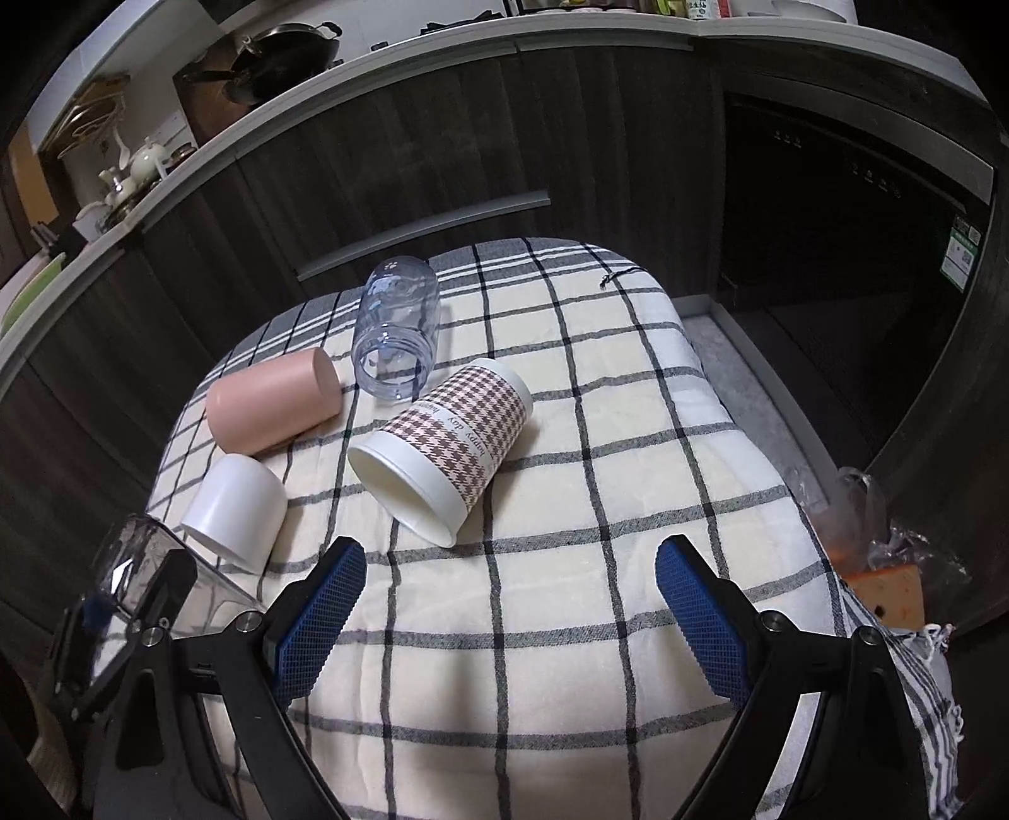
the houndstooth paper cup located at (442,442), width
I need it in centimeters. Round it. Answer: 6 cm
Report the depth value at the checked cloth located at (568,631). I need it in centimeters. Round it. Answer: 17 cm
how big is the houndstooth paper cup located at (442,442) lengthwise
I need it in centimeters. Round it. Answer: 11 cm
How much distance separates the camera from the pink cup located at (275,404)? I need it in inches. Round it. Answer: 10 in
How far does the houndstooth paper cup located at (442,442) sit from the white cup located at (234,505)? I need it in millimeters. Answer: 143 mm
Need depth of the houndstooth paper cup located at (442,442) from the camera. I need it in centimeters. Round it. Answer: 18 cm
